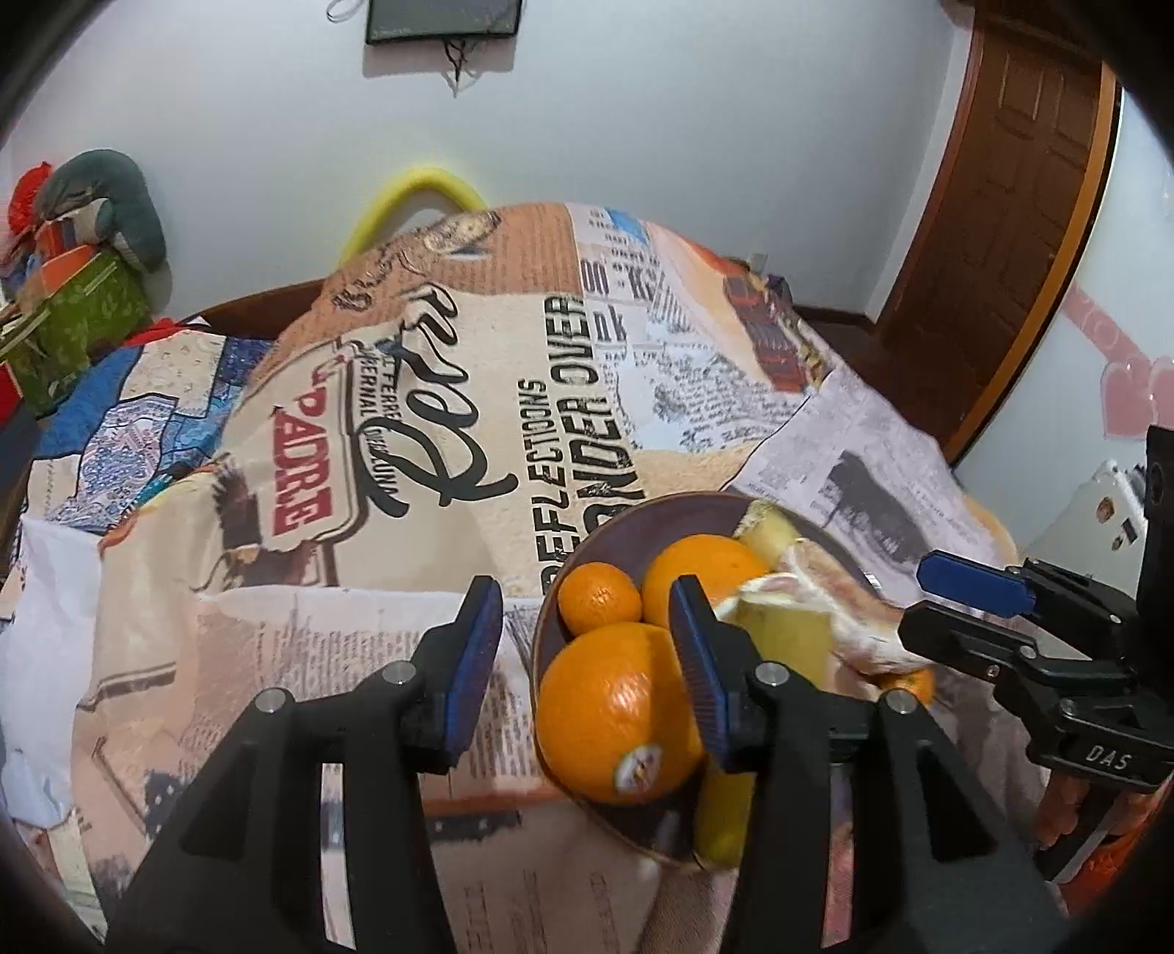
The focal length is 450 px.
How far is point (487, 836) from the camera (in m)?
0.124
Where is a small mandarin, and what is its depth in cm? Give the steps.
Position in the image: (599, 607)
Edge pixels: (557, 606), (636, 586)
Size in pixels = √((636 - 557)² + (606 - 586)²) = 81 px
Actual size ≈ 3.4 cm
Distance = focal length · actual size / size in pixels = 450 · 3.4 / 81 = 18.9 cm
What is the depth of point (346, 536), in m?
0.201
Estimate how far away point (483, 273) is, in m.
0.429
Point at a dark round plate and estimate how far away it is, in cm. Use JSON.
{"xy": [667, 522], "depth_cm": 22.6}
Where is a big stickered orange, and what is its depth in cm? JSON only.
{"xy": [621, 712], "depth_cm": 11.8}
